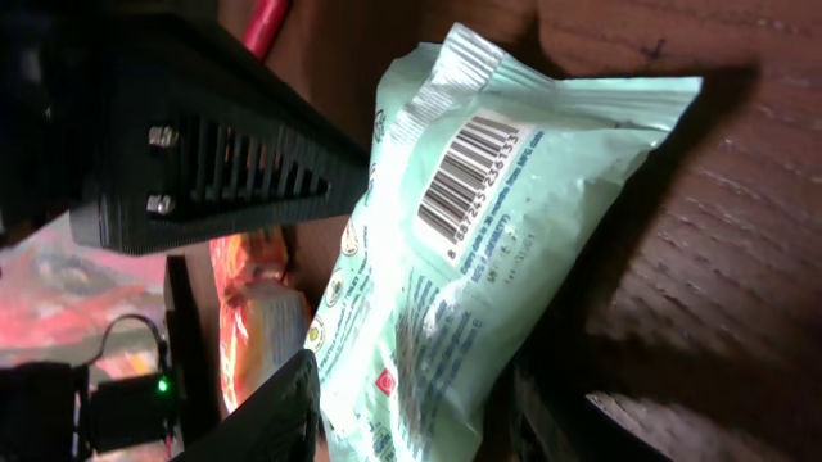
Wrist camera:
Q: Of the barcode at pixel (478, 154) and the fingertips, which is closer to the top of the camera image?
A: the barcode at pixel (478, 154)
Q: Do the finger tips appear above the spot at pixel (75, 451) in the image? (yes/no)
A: yes
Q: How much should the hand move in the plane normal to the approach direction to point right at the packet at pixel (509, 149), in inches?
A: right 0.8, then up 2.1
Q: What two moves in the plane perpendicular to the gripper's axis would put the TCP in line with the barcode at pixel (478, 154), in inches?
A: right 0.6, then up 2.0
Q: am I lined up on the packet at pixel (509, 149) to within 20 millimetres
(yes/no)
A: no
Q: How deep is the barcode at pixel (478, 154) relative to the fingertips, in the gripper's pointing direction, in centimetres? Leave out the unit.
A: 1.0
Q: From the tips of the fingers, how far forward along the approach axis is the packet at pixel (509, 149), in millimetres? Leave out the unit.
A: 6
